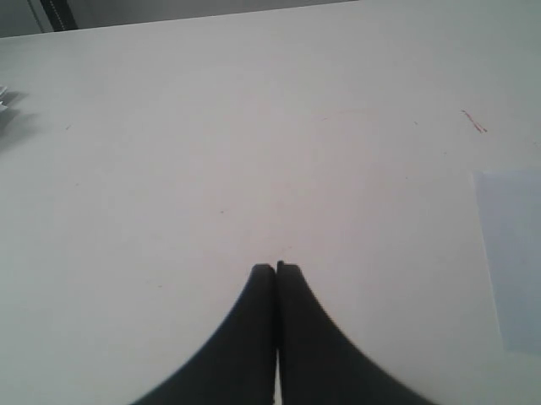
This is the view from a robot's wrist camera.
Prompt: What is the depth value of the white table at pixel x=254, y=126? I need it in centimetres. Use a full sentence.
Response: From the viewpoint of this photo, the white table at pixel x=254, y=126 is 45.8 cm away.

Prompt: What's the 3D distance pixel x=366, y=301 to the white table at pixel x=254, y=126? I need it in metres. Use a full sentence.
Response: The distance separating pixel x=366, y=301 and the white table at pixel x=254, y=126 is roughly 0.242 m.

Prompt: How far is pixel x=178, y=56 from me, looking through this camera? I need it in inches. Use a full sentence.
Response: Relative to the camera, pixel x=178, y=56 sits at a depth of 23.9 in.

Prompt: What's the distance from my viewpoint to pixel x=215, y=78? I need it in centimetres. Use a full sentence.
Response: Pixel x=215, y=78 is at a depth of 55.0 cm.

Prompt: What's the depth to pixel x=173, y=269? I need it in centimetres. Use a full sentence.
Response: The estimated depth of pixel x=173, y=269 from the camera is 31.6 cm.

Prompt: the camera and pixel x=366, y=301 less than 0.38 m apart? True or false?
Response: true

